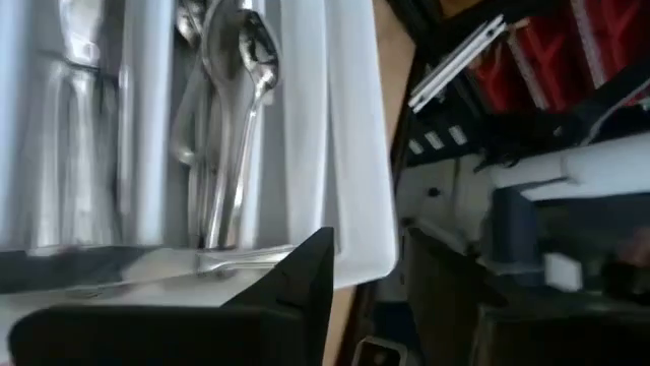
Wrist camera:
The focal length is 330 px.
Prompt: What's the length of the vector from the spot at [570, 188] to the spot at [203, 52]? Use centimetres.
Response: 209.8 cm

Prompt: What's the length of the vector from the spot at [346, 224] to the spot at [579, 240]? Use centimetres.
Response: 185.3 cm

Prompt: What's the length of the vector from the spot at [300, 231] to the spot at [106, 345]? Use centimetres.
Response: 22.1 cm

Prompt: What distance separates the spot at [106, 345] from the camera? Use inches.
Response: 1.4 in

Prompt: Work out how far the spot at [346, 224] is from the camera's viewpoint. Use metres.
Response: 0.301 m

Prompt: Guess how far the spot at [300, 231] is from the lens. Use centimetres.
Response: 25.7 cm

